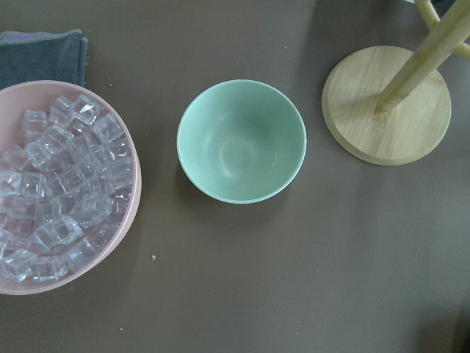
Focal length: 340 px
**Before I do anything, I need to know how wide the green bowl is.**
approx. 134 mm

